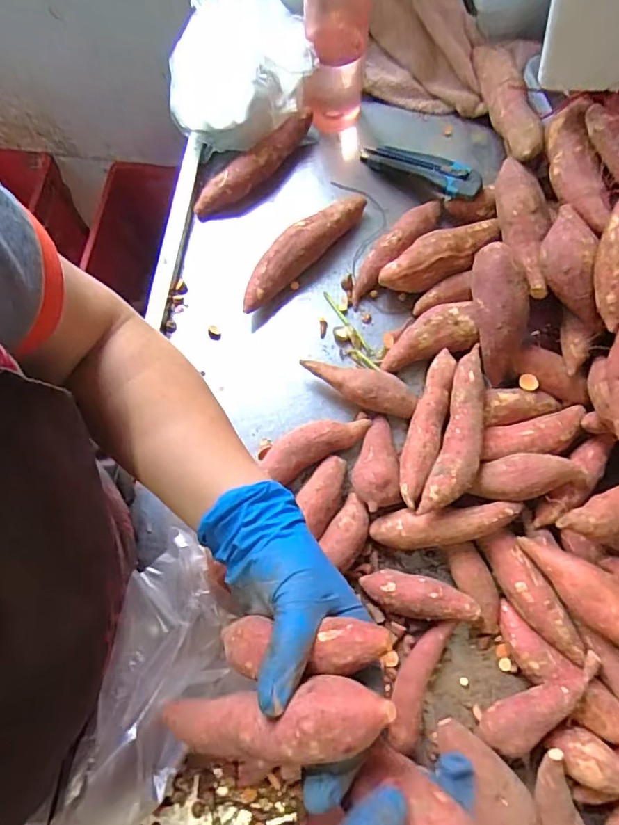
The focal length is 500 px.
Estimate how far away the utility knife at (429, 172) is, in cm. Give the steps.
Opposite edges: (364, 148), (480, 191)
Actual span parallel to the image plane ≈ 14.5 cm
Span in the image = sqrt((480 - 364)^2 + (191 - 148)^2) = 124 px
Distance = focal length * actual span / span in the image = 500 * 14.5 / 124 = 58.5 cm
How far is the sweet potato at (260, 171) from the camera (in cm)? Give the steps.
Opposite edges: (196, 215), (312, 118)
Actual span parallel to the image plane ≈ 18.1 cm
Span in the image = sqrt((312 - 196)^2 + (215 - 118)^2) = 151 px
Distance = focal length * actual span / span in the image = 500 * 18.1 / 151 = 59.9 cm
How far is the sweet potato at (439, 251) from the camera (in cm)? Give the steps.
Opposite edges: (379, 285), (498, 223)
Actual span parallel to the image plane ≈ 14.5 cm
Span in the image = sqrt((498 - 379)^2 + (285 - 223)^2) = 134 px
Distance = focal length * actual span / span in the image = 500 * 14.5 / 134 = 54.1 cm
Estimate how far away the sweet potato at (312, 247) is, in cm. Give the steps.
Opposite edges: (242, 311), (365, 198)
Actual span parallel to the image plane ≈ 18.7 cm
Span in the image = sqrt((365 - 242)^2 + (311 - 198)^2) = 167 px
Distance = focal length * actual span / span in the image = 500 * 18.7 / 167 = 56.0 cm
